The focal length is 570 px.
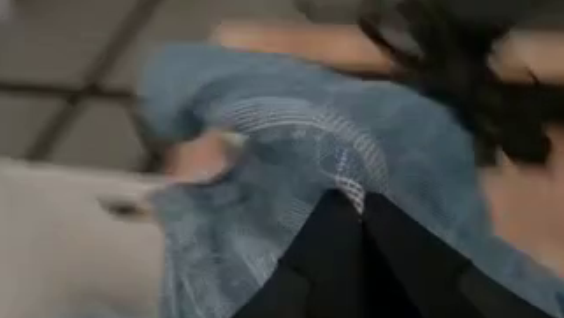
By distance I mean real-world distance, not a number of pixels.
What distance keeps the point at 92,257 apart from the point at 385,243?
502mm

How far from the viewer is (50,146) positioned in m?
2.081

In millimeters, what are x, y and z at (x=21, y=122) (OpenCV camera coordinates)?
(-982, -143, 2192)

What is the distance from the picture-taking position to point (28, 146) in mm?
2089

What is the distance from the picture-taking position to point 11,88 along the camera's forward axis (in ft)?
7.675

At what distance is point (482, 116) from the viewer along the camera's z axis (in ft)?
1.511

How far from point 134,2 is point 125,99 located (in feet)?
2.286

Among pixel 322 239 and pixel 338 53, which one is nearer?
pixel 322 239

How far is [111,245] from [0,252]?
0.296ft

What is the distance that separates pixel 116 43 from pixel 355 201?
2.505 m

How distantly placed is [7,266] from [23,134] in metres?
1.791

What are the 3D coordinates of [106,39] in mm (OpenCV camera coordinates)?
(-762, -523, 2484)

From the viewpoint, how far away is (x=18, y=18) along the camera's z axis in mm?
2720

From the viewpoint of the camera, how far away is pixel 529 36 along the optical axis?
85.5cm

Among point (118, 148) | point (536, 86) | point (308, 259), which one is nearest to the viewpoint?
point (308, 259)

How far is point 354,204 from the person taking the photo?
101 mm

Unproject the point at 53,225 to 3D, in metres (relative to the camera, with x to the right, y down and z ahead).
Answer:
(-0.205, 0.059, 0.526)

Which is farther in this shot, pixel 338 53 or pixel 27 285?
pixel 338 53

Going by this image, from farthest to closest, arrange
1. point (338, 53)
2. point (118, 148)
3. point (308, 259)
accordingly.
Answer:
point (118, 148) → point (338, 53) → point (308, 259)

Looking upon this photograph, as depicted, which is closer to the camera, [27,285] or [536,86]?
[27,285]

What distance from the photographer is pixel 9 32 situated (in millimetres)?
2646

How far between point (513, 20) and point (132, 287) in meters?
0.406

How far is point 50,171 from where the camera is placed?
18.98 inches
